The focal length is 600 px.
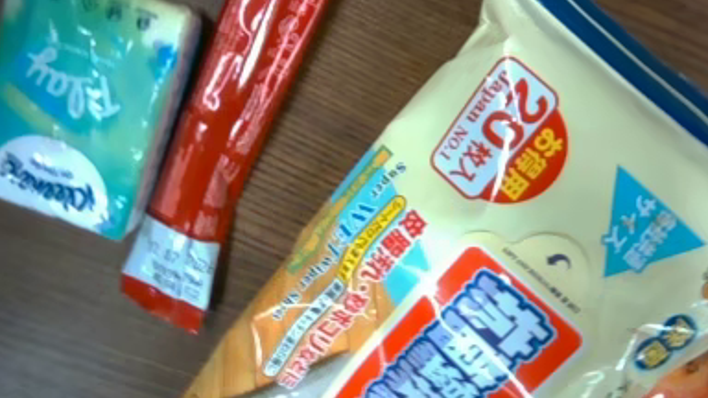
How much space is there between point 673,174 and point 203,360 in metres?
0.169

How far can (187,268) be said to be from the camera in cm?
20.3

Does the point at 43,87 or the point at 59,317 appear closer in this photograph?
the point at 43,87

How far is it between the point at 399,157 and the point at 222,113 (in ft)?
0.191

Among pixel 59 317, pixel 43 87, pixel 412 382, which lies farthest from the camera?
pixel 59 317

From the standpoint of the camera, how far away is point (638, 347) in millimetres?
172

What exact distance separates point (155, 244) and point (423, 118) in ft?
0.324

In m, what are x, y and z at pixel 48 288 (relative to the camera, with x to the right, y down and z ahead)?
(-0.111, 0.033, 0.211)

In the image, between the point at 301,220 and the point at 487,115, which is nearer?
the point at 487,115

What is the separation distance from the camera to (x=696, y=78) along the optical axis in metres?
0.213

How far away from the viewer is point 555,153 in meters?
0.172

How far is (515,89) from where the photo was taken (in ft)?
0.570

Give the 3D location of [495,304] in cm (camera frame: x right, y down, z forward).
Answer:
(4.1, 3.1, 17.7)

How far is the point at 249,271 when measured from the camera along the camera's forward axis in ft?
0.707

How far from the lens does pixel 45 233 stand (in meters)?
0.208

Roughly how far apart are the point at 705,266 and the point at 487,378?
7.0cm

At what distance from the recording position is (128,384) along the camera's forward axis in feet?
0.724

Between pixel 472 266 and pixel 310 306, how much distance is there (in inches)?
2.19

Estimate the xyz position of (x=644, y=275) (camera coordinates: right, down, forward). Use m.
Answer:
(0.082, 0.022, 0.171)

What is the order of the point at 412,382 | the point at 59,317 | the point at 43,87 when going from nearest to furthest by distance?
the point at 43,87, the point at 412,382, the point at 59,317

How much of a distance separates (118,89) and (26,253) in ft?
0.260

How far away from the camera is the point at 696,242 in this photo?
173 mm

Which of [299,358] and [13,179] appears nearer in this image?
[13,179]
